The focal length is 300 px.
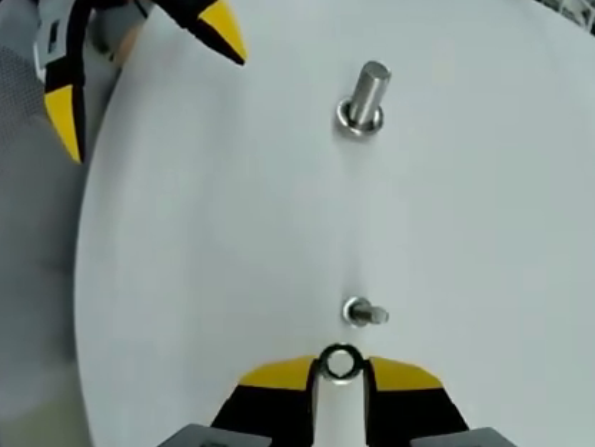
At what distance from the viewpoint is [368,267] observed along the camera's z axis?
20.5 centimetres

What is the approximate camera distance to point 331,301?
199 millimetres

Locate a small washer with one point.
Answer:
(341, 361)

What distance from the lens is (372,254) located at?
0.680 feet

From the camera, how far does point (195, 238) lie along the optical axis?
0.208 m

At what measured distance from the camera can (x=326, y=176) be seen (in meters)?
0.220

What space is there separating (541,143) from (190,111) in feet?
1.141

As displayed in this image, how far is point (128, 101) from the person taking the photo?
23.7 centimetres

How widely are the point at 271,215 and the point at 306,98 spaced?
0.343 feet

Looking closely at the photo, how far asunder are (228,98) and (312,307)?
17.9cm

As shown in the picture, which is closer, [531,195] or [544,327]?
[544,327]

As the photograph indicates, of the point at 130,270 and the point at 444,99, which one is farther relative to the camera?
the point at 444,99

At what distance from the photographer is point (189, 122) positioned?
23.1 centimetres

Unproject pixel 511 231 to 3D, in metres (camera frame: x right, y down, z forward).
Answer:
(0.182, 0.006, 0.214)

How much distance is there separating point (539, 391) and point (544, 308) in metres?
0.081

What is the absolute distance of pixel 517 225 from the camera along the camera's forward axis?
215 millimetres

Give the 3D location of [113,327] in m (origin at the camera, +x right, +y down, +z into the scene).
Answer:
(-0.141, 0.077, 0.190)

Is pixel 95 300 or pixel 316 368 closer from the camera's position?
pixel 316 368
